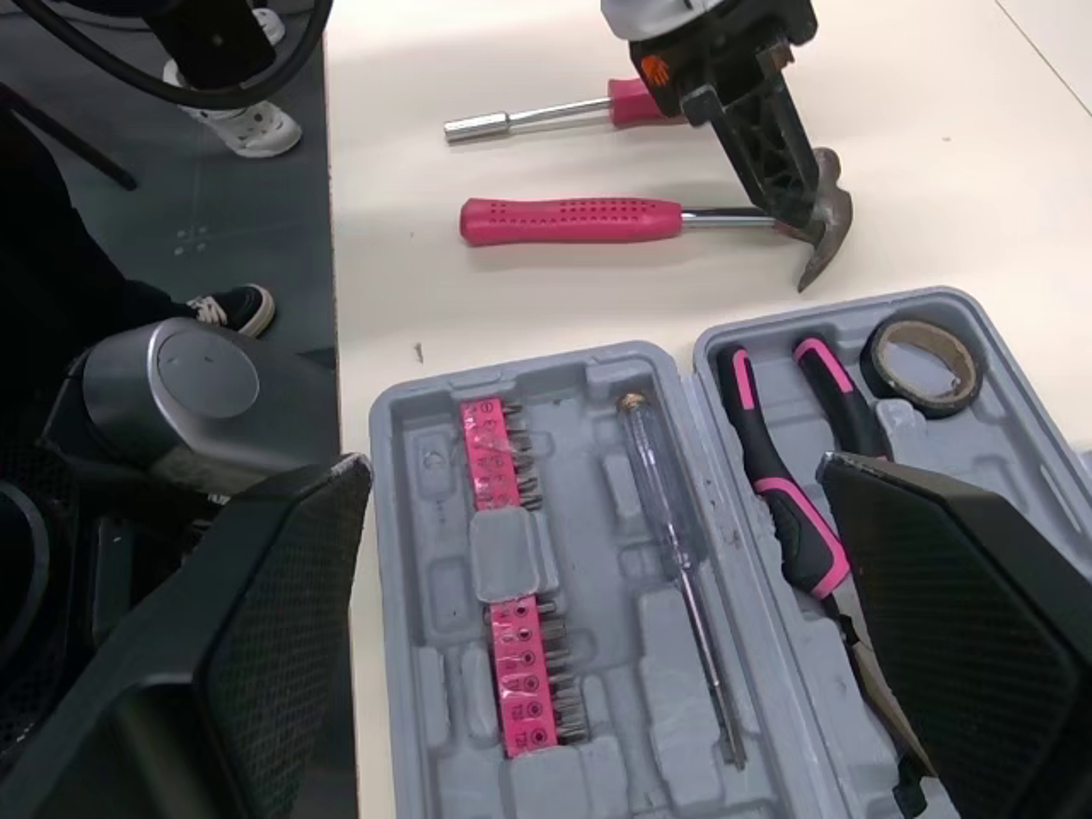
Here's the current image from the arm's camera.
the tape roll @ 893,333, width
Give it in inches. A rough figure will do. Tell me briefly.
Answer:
The estimated width of the tape roll @ 893,333 is 2in.
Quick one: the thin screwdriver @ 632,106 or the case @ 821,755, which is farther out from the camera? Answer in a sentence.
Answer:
Of the case @ 821,755 and the thin screwdriver @ 632,106, the more distant from the viewpoint is the thin screwdriver.
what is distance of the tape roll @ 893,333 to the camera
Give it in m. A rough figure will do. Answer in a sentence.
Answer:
Along the camera's viewing axis, the tape roll @ 893,333 is 0.27m out.
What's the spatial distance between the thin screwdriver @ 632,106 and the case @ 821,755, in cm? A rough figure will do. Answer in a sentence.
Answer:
A string stretched from the thin screwdriver @ 632,106 to the case @ 821,755 would measure 30cm.
